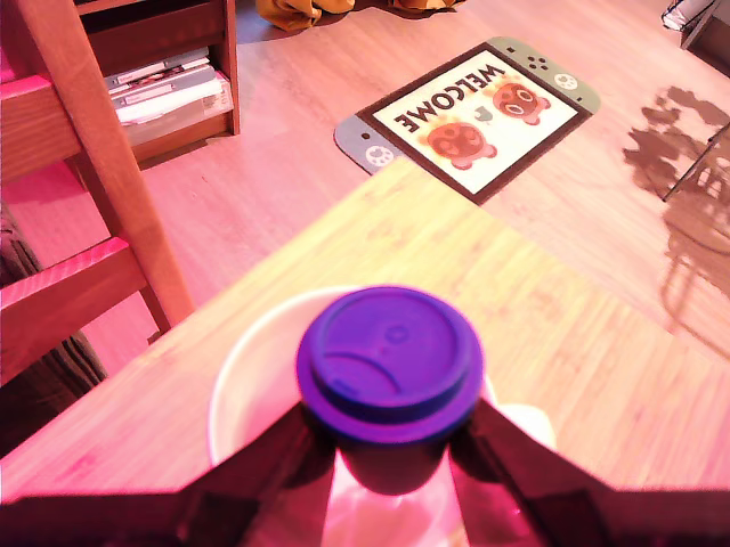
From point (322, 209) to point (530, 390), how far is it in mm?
1016

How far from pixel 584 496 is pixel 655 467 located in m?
0.214

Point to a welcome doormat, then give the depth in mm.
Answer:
(469,114), 1513 mm

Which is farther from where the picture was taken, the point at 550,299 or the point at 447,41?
the point at 447,41

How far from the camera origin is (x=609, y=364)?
25.8cm

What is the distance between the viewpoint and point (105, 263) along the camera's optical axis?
38.3 centimetres

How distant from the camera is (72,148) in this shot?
32.0 cm

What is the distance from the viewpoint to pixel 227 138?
1.293 metres

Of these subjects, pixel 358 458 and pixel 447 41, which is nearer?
pixel 358 458

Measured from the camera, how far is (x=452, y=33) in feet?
5.746

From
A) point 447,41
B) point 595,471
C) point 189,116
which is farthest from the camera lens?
point 447,41

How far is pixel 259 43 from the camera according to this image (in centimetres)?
153.2

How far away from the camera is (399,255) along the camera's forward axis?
0.903ft

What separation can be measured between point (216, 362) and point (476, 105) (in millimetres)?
1481

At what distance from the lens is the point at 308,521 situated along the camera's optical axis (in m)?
0.095

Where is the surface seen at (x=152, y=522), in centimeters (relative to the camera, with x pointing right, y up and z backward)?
(-2.3, -2.6, -5.6)

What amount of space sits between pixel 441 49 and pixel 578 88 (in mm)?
466

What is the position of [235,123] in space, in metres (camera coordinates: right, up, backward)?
(-0.329, 0.383, -1.277)
